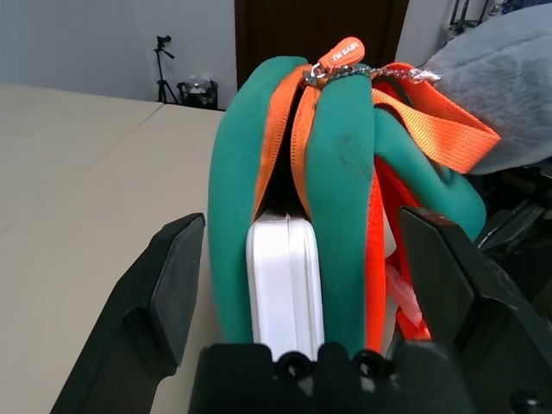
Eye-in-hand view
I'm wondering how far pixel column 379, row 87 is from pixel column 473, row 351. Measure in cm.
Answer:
13.5 centimetres
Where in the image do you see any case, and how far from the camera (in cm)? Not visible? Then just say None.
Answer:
column 285, row 285, 13.8 centimetres
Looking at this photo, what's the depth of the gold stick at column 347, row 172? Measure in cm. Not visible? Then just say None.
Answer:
None
